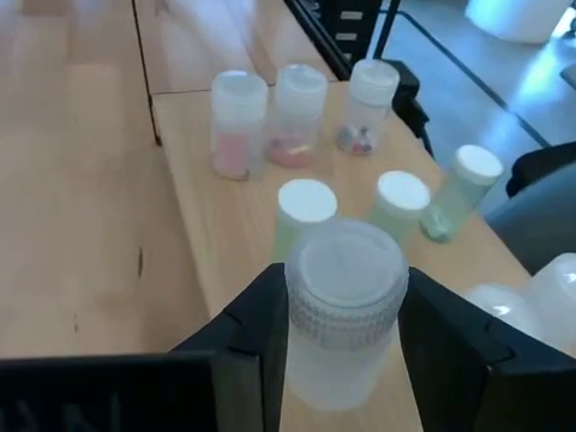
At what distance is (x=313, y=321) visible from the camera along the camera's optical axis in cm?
9.5

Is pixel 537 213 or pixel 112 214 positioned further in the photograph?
pixel 537 213

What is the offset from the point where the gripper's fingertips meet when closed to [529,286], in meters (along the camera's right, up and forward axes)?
(0.105, -0.016, 0.080)

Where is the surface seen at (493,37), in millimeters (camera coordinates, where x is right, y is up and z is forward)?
(1544, 1338, 2805)

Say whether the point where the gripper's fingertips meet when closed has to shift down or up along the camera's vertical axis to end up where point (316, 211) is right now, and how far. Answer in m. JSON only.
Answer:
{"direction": "up", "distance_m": 0.022}

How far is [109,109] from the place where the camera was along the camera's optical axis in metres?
0.368

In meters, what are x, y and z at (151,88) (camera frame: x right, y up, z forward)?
(-0.136, 0.128, 0.399)

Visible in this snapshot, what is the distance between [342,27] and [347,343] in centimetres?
79.5

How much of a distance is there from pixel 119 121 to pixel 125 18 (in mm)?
208

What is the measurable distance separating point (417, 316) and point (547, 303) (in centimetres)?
12.7

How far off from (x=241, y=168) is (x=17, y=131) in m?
0.211

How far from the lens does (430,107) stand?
2.054 m

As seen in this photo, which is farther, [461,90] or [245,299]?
[461,90]

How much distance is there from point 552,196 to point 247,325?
0.811 m

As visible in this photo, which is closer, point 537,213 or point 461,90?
point 537,213

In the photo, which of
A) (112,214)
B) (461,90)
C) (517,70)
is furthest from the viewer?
(517,70)

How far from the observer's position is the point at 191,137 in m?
0.288

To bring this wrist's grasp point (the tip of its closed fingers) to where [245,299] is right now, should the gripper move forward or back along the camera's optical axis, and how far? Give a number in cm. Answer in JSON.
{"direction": "back", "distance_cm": 2.5}

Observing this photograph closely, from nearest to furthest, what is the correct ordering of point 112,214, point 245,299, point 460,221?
point 245,299
point 460,221
point 112,214

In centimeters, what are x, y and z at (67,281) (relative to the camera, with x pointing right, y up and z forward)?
(-13.7, -4.1, 25.1)

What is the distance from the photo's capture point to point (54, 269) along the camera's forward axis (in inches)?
10.06

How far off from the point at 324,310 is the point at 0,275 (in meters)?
0.242

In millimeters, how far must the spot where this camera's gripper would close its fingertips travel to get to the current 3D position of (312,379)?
34

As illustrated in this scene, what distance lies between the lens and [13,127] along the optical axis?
0.335 m

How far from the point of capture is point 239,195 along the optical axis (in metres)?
0.257

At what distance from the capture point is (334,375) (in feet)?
0.370

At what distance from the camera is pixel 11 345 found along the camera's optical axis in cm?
22.2
